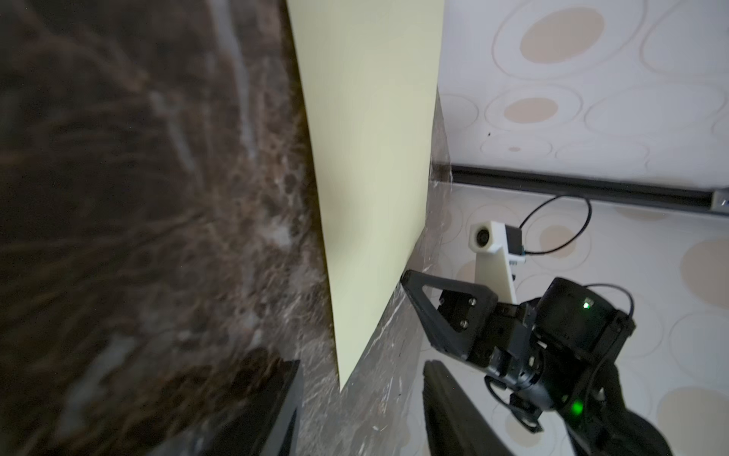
In this image, the depth of the spot at pixel <594, 313> is roughly 24.5 centimetres.
Weighing the spot at pixel <643, 135> against the spot at pixel <287, 132> for camera distance, the nearer is the spot at pixel <287, 132>.
Between the spot at pixel <375, 52> and the spot at pixel <499, 332>, the more distant from the lens is the spot at pixel <499, 332>.
In camera coordinates, the spot at pixel <388, 320> has a depth of 22.6 centimetres.
